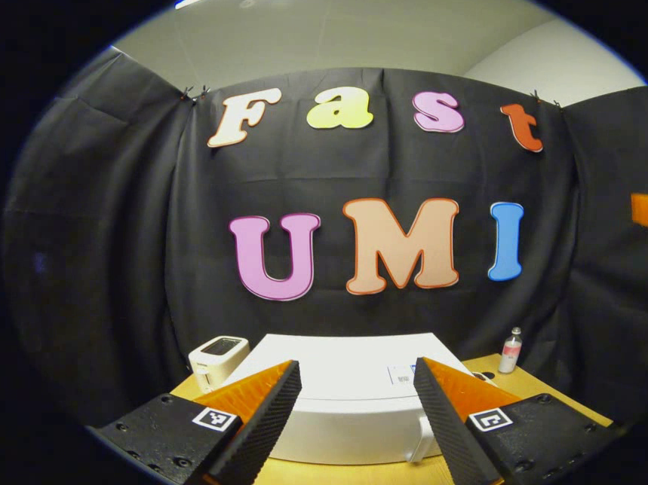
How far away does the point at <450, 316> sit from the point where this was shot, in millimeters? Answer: Looks like 672 mm.
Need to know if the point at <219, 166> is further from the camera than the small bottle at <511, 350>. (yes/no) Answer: yes
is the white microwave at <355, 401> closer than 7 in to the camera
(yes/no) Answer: no
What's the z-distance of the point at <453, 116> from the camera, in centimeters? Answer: The point at <453, 116> sits about 71.3 cm away.
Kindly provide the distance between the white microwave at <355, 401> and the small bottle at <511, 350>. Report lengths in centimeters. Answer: The distance is about 59.6 cm.
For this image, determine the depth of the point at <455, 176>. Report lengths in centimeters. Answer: About 69.3 cm.
